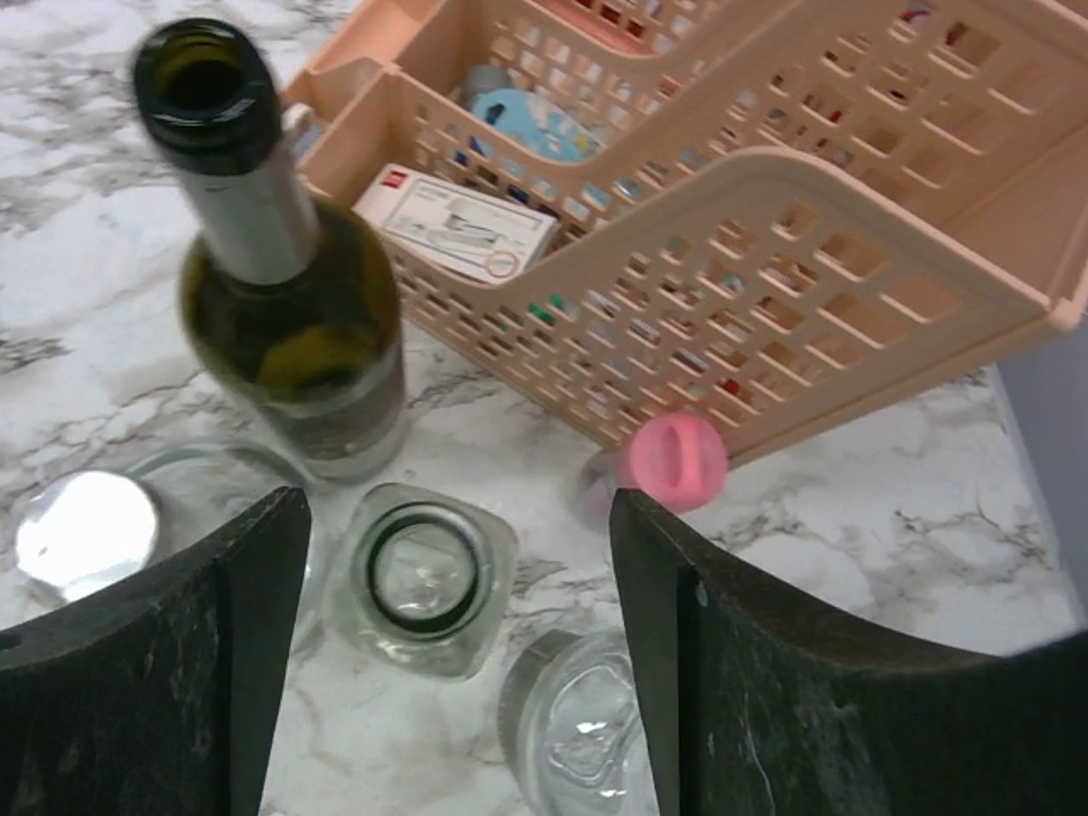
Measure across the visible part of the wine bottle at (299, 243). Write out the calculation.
Real size: about 5.9 cm
Opposite edges: (183, 268), (371, 229)
Apparent size = sqrt((371 - 183)^2 + (268 - 229)^2) = 192 px
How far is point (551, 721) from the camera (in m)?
0.279
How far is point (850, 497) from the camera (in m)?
0.438
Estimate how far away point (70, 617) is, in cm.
8.6
